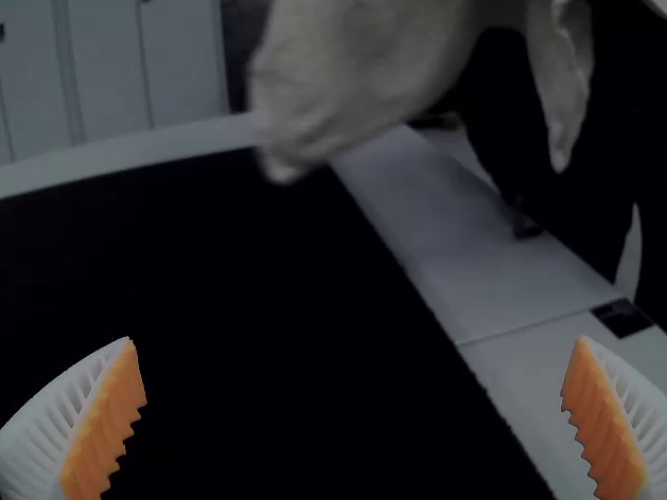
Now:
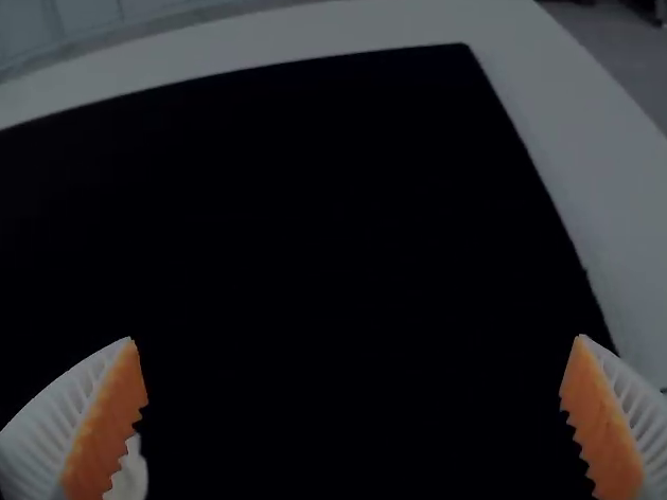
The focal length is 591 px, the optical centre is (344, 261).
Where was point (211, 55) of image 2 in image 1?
[99, 166]
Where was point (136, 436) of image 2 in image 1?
hidden
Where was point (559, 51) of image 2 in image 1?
[392, 139]
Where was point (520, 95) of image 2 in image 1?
[353, 172]
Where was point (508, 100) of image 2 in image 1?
[342, 176]
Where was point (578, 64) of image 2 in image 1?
[408, 145]
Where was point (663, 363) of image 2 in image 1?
[480, 319]
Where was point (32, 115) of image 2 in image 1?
out of view
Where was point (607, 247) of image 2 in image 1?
[424, 255]
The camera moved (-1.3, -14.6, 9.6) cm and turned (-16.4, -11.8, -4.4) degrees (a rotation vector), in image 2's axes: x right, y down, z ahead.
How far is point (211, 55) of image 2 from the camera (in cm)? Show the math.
Same point in image 1: (99, 166)
Lens distortion: too large to triangulate
Depth by eye ≈ 79.0 cm
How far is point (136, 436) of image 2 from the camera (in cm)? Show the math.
Same point in image 1: hidden, so can't triangulate
Depth by eye ≈ 34.2 cm
